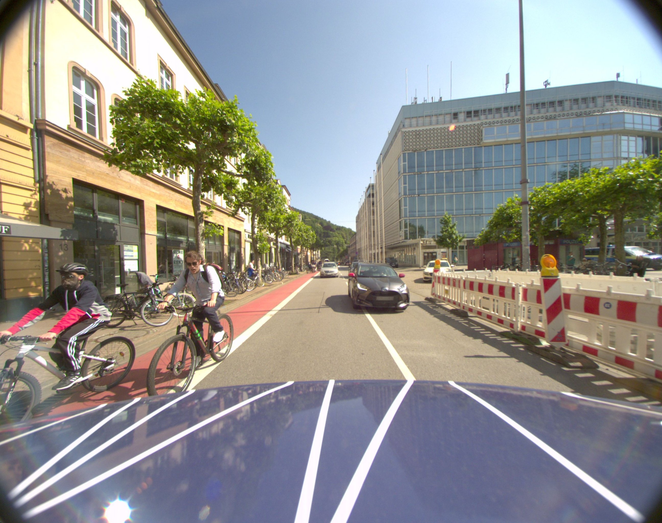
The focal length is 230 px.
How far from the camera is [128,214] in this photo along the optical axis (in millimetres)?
11085

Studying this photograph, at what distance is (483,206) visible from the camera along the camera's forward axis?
42.2 meters

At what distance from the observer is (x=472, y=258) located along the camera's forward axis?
25.2m

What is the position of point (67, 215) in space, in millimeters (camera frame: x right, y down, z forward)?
(-9019, -1646, 7919)

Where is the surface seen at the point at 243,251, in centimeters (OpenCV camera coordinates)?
(-910, -127, 2394)

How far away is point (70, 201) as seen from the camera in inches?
318

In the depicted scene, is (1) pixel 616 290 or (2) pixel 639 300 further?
(1) pixel 616 290

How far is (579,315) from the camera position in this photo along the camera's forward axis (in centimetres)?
359

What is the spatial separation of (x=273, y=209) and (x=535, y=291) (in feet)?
39.2

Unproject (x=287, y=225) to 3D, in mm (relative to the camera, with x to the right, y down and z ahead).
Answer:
(-4098, -3501, 21099)

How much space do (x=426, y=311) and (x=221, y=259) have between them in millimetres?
17255

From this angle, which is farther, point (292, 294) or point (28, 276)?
point (292, 294)

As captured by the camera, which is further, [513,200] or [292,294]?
[513,200]

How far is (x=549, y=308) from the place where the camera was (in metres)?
3.72

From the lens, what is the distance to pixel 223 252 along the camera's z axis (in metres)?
19.6

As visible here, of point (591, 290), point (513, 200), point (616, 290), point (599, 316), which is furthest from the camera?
point (513, 200)

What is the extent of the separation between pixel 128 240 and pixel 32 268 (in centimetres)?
374

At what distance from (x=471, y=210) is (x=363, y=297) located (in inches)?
1715

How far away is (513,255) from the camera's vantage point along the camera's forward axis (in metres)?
20.0

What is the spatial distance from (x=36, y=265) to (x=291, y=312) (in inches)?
315

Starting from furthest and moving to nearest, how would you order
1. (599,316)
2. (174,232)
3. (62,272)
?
1. (174,232)
2. (62,272)
3. (599,316)

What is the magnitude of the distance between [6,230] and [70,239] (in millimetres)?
1012

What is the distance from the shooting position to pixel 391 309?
808 cm
